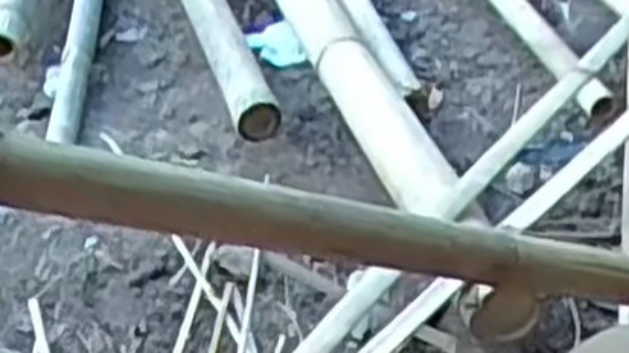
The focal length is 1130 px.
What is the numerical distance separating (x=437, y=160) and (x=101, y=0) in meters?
0.704

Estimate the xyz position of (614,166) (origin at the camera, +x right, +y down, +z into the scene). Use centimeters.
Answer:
(32.8, -1.1, 122.6)

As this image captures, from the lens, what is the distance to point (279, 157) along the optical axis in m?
1.389

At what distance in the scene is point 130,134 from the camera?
1490 millimetres

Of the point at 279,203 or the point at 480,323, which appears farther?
the point at 480,323

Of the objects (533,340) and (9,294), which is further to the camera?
(9,294)

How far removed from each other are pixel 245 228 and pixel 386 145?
0.566 meters

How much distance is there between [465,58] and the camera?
1490mm

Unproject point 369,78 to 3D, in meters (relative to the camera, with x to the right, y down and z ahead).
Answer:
(0.066, -0.117, 1.347)

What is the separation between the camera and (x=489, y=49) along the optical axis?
1485 mm

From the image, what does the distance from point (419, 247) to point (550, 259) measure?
0.138m

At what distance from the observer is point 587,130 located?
134.5 centimetres

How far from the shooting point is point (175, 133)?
1442 millimetres

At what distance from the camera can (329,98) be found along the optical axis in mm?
1457

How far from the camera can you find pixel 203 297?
1228 millimetres

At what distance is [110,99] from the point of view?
1.534 m

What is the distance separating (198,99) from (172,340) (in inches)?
15.89

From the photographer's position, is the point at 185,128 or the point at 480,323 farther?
the point at 185,128

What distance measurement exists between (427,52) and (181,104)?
34.0 centimetres

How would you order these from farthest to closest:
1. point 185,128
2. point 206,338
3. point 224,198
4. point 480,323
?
1. point 185,128
2. point 206,338
3. point 480,323
4. point 224,198

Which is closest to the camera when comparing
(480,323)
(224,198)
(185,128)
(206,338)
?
(224,198)

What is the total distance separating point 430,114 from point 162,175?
2.383ft

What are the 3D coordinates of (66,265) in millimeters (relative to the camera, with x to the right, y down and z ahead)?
(-279, 100, 1293)
